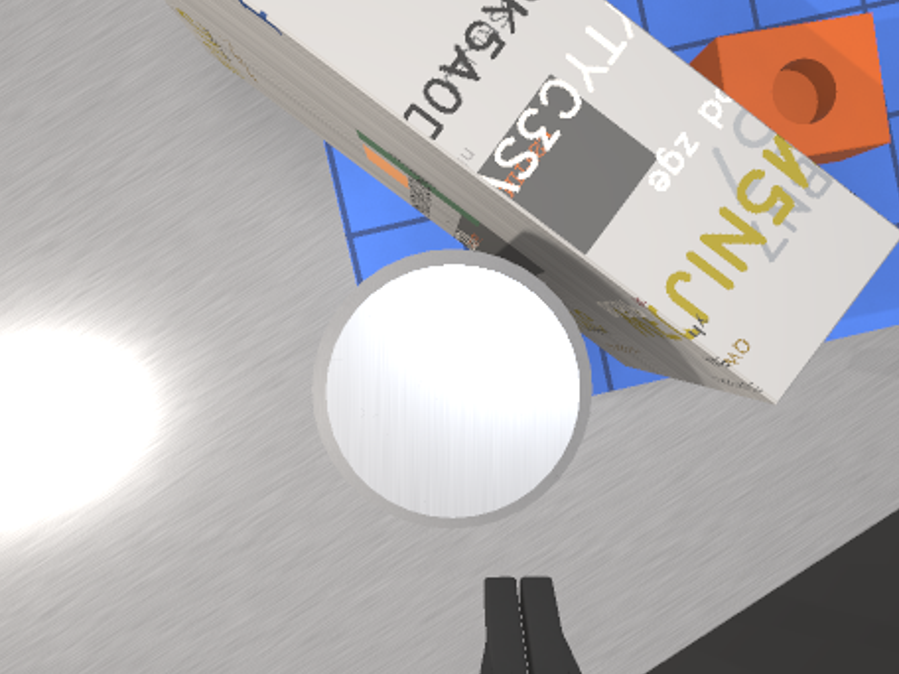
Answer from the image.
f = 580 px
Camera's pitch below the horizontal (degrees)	87
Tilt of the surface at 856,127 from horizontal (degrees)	0
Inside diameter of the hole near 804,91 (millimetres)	26
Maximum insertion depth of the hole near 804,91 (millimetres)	11
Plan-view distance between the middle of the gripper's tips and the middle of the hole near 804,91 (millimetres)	192
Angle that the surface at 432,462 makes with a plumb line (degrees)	90
